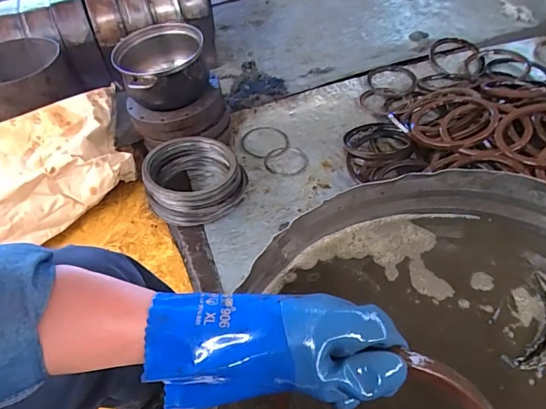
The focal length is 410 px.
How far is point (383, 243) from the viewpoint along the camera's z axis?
0.58 meters

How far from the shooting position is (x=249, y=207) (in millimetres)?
984

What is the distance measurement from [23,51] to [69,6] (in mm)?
215

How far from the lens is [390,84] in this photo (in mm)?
1340

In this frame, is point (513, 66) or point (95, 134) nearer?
point (95, 134)

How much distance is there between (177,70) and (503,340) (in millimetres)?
822

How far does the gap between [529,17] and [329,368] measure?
2.07 metres

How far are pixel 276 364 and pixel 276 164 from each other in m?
0.81

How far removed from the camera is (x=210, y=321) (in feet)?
1.06

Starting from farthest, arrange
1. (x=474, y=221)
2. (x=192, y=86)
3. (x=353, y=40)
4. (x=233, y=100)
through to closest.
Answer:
(x=353, y=40)
(x=233, y=100)
(x=192, y=86)
(x=474, y=221)

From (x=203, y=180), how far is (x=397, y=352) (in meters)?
0.80

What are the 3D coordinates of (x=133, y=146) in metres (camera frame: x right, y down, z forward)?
(-0.405, -0.168, 1.198)

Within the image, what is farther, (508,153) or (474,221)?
(508,153)

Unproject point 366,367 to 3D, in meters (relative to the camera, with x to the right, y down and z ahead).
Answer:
(0.071, 0.123, 0.313)

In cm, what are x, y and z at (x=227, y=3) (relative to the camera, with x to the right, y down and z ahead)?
(-21.2, -93.3, 192.1)

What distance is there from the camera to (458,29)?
1.67 metres

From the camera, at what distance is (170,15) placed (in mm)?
1368

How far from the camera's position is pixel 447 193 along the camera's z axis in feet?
1.87

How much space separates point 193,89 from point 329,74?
0.60 meters

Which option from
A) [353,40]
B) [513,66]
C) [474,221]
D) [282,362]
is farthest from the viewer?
[353,40]

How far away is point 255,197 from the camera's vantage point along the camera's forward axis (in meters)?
1.01

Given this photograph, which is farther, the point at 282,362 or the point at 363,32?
the point at 363,32

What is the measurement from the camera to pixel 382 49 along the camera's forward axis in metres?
1.63
